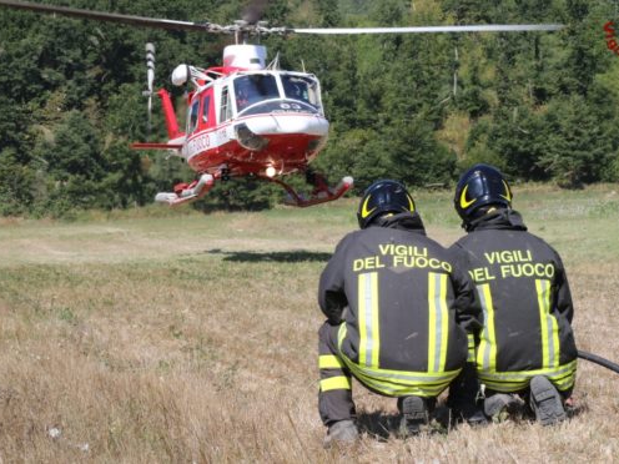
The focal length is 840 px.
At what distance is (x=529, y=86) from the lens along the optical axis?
70733mm

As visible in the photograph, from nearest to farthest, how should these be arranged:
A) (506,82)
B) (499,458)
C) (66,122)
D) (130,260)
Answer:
(499,458) → (130,260) → (66,122) → (506,82)

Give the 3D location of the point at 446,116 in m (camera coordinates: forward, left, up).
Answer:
(71.31, -11.48, 9.70)

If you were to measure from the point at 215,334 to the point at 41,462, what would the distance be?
542cm

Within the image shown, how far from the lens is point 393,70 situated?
74.6 meters

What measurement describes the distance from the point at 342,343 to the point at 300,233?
2398cm

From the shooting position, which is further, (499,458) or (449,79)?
(449,79)

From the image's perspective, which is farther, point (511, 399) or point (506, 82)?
point (506, 82)

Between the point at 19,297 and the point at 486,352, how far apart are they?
9.12 meters

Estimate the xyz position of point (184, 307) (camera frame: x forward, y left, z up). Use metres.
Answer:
(11.83, 1.76, -1.06)

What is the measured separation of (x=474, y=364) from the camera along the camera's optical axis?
534 cm

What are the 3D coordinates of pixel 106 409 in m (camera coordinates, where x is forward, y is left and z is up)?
(5.31, 1.28, -1.12)

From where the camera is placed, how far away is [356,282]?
4.83m

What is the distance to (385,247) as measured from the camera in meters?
4.84

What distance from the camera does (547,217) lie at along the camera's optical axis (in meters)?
32.6

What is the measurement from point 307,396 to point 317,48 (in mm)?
73760

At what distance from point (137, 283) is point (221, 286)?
4.80ft

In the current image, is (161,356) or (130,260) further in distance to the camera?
(130,260)

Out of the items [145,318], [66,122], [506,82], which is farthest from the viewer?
[506,82]

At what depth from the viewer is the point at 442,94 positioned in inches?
2884

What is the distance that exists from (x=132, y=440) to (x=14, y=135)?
246ft

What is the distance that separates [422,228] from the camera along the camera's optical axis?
5097mm

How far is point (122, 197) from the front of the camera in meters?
47.4
